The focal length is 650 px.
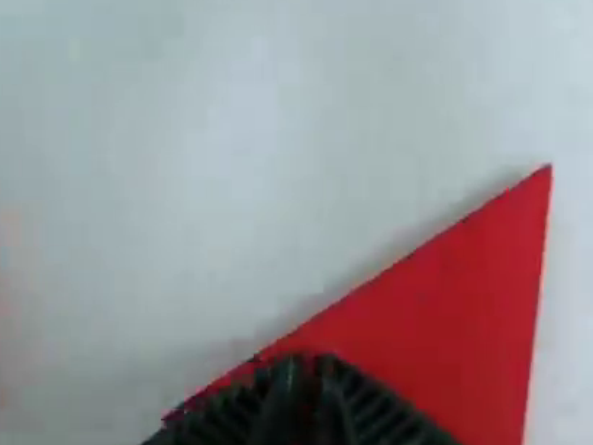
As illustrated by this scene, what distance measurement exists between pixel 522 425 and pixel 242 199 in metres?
0.069

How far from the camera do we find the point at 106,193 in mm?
135

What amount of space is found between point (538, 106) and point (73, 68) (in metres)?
0.098

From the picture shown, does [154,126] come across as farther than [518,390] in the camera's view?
Yes

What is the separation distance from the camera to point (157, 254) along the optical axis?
130 mm

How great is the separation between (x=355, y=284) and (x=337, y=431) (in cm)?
3.2

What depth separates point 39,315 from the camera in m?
0.129

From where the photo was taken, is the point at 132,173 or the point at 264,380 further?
the point at 132,173

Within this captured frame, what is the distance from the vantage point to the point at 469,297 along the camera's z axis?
125 mm

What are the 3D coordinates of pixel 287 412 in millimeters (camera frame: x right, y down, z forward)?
(-2, 34, 114)

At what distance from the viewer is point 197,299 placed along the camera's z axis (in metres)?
0.127

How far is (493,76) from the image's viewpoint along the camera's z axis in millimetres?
135

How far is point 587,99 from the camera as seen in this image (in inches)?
5.23

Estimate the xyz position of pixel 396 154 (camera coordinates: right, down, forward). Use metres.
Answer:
(0.020, -0.014, 0.133)

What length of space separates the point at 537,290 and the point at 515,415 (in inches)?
0.95

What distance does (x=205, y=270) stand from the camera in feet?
0.420

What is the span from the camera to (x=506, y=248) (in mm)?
126

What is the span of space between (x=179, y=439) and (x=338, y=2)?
9.7 cm

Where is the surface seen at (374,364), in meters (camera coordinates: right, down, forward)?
(0.015, 0.028, 0.125)

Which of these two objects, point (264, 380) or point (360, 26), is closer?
point (264, 380)

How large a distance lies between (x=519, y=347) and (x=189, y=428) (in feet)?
0.206
